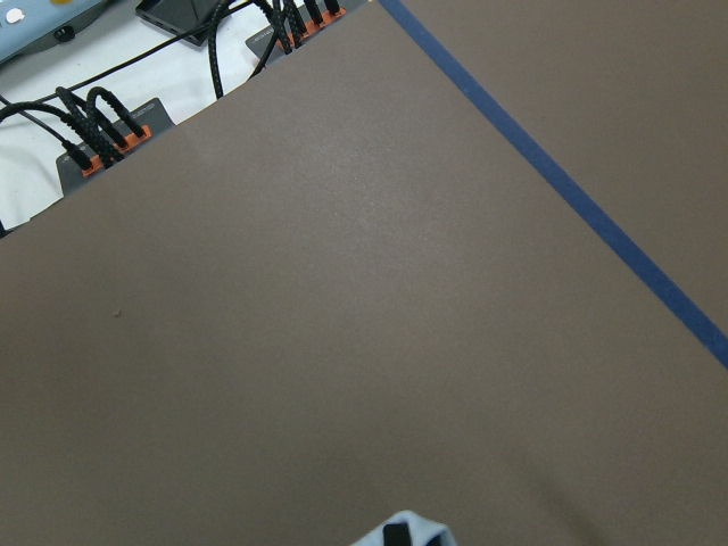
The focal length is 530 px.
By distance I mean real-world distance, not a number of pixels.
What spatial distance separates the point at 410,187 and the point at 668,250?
0.124 meters

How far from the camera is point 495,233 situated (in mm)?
254

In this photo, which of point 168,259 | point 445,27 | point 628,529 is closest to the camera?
point 628,529

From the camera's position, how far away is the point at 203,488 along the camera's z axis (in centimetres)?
23.0

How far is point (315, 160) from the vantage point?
28.1 cm

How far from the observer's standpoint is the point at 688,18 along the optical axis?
281mm

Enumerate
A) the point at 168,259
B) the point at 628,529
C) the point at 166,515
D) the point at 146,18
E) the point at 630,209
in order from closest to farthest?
the point at 628,529 → the point at 166,515 → the point at 630,209 → the point at 168,259 → the point at 146,18

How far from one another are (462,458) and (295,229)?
13.5cm

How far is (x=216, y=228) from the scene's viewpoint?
0.900 feet

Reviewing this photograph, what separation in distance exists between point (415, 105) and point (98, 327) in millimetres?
201

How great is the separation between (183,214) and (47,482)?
0.142m

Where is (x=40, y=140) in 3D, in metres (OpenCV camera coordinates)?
(-0.272, -0.110, 0.439)

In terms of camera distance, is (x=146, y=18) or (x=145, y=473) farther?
(x=146, y=18)

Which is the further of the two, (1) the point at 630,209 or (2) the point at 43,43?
(2) the point at 43,43

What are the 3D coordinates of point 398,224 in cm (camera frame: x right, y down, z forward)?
(1.7, -2.3, 26.2)

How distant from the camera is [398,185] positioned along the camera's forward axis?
269 mm

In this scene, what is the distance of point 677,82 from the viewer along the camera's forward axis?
0.880 feet

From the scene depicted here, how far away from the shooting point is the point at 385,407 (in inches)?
9.15

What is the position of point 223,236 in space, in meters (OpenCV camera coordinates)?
(-0.073, -0.018, 0.272)

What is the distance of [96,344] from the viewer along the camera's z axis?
26.1 centimetres

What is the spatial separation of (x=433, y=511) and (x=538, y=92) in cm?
21.2
